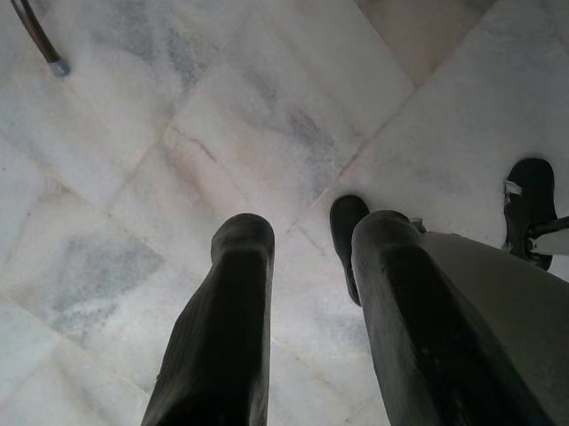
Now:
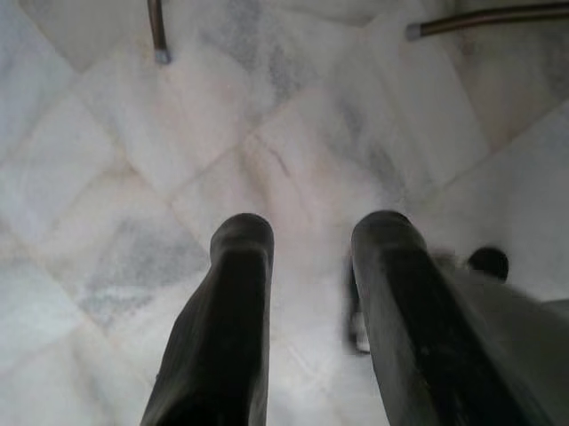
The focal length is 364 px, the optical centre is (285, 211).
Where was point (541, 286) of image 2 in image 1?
[494, 215]
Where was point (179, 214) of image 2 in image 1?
[120, 221]
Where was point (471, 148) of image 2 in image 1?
[394, 89]
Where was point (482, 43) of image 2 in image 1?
out of view
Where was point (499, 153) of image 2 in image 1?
[424, 87]
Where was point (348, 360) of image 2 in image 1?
[315, 327]
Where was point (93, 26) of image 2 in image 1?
out of view
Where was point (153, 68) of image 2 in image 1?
[55, 82]
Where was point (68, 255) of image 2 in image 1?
[28, 283]
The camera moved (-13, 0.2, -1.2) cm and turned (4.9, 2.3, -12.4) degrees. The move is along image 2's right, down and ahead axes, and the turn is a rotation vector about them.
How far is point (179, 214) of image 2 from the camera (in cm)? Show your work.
In image 1: (120, 221)
Lens distortion: small
Without the rotation = (120, 221) rotated by (-4.9, -2.3, 12.4) degrees = (100, 214)
Parallax in x = 100 - 179 = -79 px
Pixels from centre = 100 - 285 = -185 px
Depth = (focal length * move right - pixels from centre * move ahead) / parallax = (364 * (-13) - (-185) * (-1.2)) / (-79) = (-4732 - 222) / (-79) = -4954 / (-79) = 62.7 cm
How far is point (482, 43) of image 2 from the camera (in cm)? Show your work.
In image 1: out of view, so can't triangulate
Depth ≈ 59.5 cm
